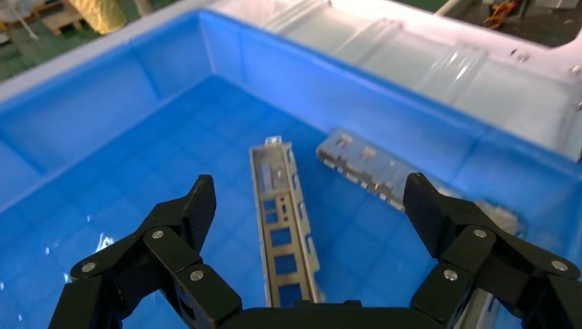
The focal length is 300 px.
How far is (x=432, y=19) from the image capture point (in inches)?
15.40

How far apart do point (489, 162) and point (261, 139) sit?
18.6cm

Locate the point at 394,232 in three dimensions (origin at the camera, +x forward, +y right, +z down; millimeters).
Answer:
(226, 78, 49)

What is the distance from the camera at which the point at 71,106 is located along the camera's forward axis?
25.5 cm

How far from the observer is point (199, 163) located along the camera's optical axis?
0.273 meters

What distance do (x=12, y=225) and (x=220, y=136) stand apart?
18.4cm

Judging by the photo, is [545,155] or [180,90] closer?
[545,155]

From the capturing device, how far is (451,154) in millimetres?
217

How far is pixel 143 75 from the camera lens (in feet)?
0.953

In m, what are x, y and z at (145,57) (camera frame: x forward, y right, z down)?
(0.283, -0.140, -0.105)

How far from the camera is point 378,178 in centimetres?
23.7

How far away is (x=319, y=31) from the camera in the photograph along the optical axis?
1.336 ft

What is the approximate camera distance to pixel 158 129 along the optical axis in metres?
0.301

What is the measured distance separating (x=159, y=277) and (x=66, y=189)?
21.9cm

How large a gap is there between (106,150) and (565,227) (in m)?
0.360

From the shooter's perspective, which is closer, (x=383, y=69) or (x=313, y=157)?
(x=313, y=157)

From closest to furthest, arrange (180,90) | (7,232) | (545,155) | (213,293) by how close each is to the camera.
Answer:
(213,293) < (545,155) < (7,232) < (180,90)

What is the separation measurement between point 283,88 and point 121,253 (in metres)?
0.226

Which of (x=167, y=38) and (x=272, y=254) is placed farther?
(x=167, y=38)

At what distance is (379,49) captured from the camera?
381mm

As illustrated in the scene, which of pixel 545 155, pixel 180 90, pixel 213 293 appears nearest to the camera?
pixel 213 293

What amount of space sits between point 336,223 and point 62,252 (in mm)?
211

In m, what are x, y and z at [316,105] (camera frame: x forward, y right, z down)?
(0.276, 0.022, -0.058)
